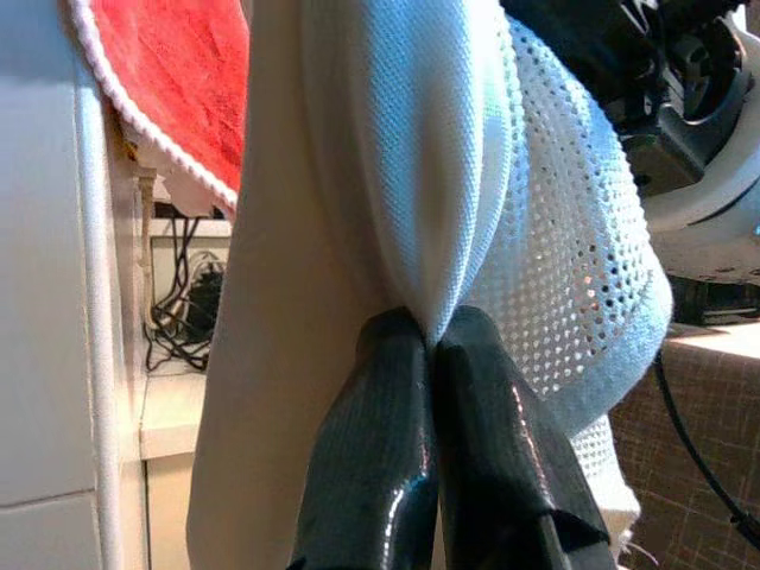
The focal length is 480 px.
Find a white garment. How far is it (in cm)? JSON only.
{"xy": [434, 169], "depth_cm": 7.7}
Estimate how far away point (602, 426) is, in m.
0.12
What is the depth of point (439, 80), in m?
0.07
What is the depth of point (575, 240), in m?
0.10
